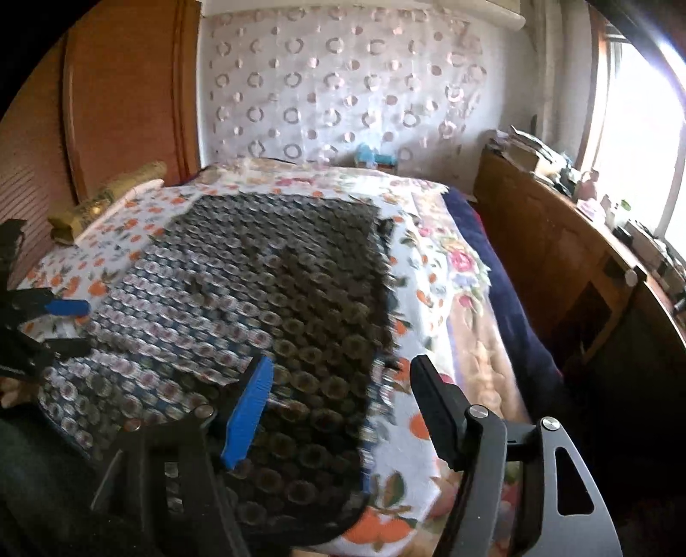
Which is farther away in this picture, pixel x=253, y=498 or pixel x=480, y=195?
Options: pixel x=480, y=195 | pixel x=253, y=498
pixel x=480, y=195
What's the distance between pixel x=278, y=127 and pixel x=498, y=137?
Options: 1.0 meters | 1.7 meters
1.7 meters
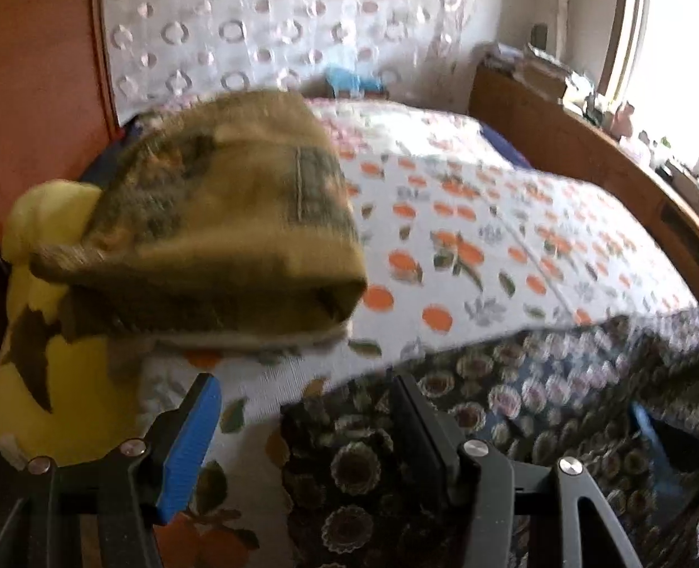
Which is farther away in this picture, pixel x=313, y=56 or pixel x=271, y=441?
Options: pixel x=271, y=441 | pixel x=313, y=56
pixel x=313, y=56
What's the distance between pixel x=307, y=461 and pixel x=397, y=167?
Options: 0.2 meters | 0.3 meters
0.3 meters
